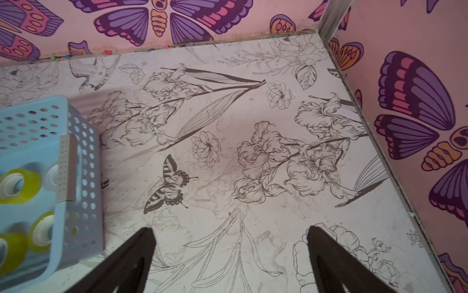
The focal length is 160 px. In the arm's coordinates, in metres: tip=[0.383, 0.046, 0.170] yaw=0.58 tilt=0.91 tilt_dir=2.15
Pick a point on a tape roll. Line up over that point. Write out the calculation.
Tape roll: pixel (39, 236)
Spot straight below the gripper: (230, 232)
Gap right in the image ≈ -0.262 m
Gap up in the image ≈ -0.006 m
Image right, in the arm's axes = (cos(yaw), sin(yaw)) = (cos(0.58), sin(0.58)) = (0.836, 0.548)
Image up, in the arm's axes = (-sin(yaw), cos(yaw)) = (-0.548, 0.836)
Move = gap right × image right + gap up × image up = -0.262 × (0.836, 0.548) + (-0.006) × (-0.548, 0.836) = (-0.216, -0.149) m
New position = tip + move = (0.383, 0.046) + (-0.216, -0.149) = (0.167, -0.103) m
Length of the move = √((-0.216)² + (-0.149)²) = 0.262 m
Lined up already (within 0.02 m)? 0.262 ≥ 0.02, so no
